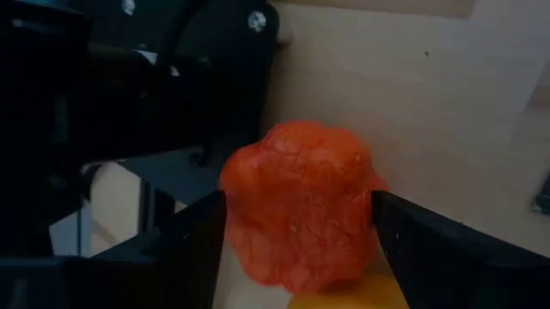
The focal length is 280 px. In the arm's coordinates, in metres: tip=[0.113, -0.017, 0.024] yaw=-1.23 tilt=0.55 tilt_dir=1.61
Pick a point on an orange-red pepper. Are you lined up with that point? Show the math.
Orange-red pepper: pixel (296, 214)
Where the gripper would land: (302, 205)
Gap right in the image ≈ -0.002 m
Gap up in the image ≈ -0.003 m
Image right, in the arm's axes = (cos(yaw), sin(yaw)) = (cos(-1.23), sin(-1.23)) = (0.334, -0.942)
Image up, in the arm's axes = (-sin(yaw), cos(yaw)) = (0.942, 0.334)
Move = gap right × image right + gap up × image up = -0.002 × (0.334, -0.942) + (-0.003) × (0.942, 0.334) = (-0.003, 0.001) m
New position = tip + move = (0.113, -0.017) + (-0.003, 0.001) = (0.110, -0.016) m
Distance to move = √((-0.003)² + 0.001²) = 0.003 m
Lined up (within 0.02 m)? 0.003 < 0.02, so yes
